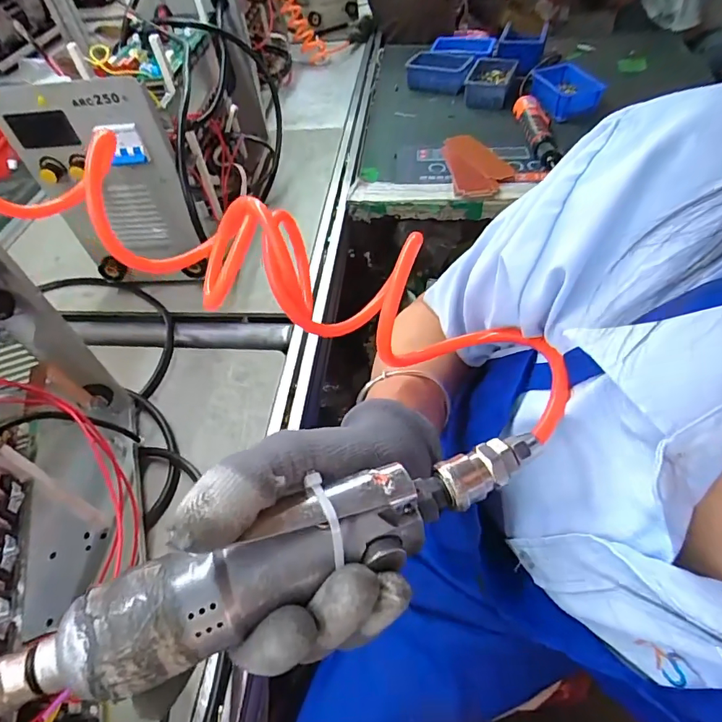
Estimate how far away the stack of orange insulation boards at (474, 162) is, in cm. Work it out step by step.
Edges: (447, 167), (512, 167)
Physical size across the line of sight ≈ 12.5 cm
Apparent size = 512 - 447 = 65 px
Focal length ≈ 470 px
Distance = focal length * physical size / apparent size = 470 * 12.5 / 65 = 90.4 cm
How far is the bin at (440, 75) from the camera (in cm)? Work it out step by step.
Edges: (405, 65), (468, 72)
Physical size across the line of sight ≈ 15.2 cm
Apparent size = sqrt((468 - 405)^2 + (72 - 65)^2) = 63 px
Distance = focal length * physical size / apparent size = 470 * 15.2 / 63 = 113.4 cm
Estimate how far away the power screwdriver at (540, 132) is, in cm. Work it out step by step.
Edges: (521, 96), (554, 166)
Physical size across the line of sight ≈ 15.2 cm
Apparent size = sqrt((554 - 521)^2 + (166 - 96)^2) = 77 px
Distance = focal length * physical size / apparent size = 470 * 15.2 / 77 = 92.8 cm
